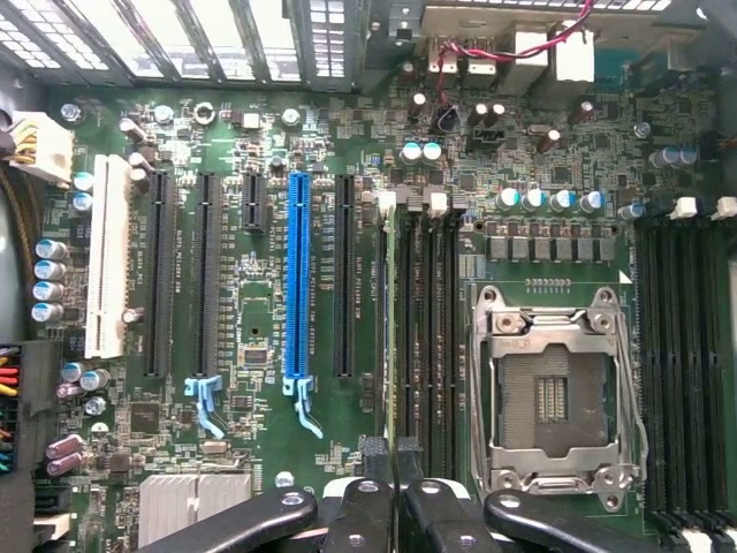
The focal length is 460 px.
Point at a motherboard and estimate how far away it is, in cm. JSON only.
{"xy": [259, 298], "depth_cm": 20.6}
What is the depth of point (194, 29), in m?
0.170
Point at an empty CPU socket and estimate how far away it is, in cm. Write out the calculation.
Location: (552, 391)
Edges: (557, 494), (559, 306)
Size in the image = sqrt((559 - 557)^2 + (494 - 306)^2) = 188 px
Actual size: about 8.5 cm
Distance from the camera = focal length * actual size / size in the image = 460 * 8.5 / 188 = 20.8 cm
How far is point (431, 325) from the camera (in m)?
0.207
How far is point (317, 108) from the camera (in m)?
0.215
